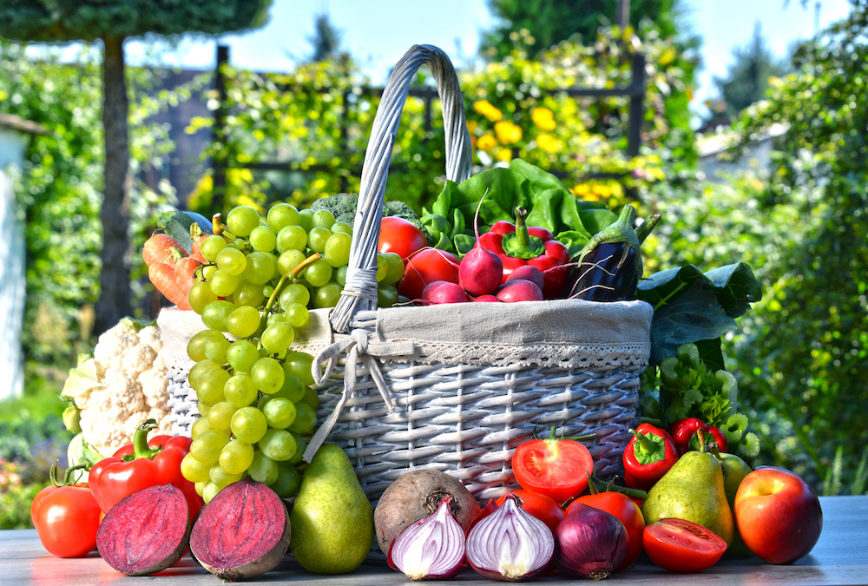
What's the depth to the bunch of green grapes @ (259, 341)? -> 0.848 metres
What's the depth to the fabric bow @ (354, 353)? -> 0.825 metres
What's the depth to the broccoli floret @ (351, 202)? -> 1.075 metres
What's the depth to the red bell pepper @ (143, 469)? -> 0.855 metres
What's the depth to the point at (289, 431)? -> 0.828 metres
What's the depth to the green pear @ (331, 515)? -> 0.792 metres
